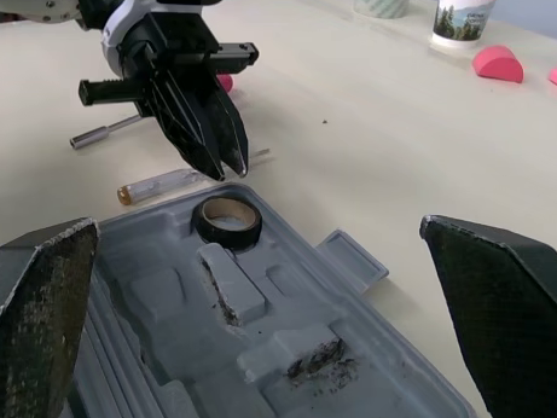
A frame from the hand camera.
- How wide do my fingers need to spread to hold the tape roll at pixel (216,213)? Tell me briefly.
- The tape roll at pixel (216,213): about 4.1 cm.
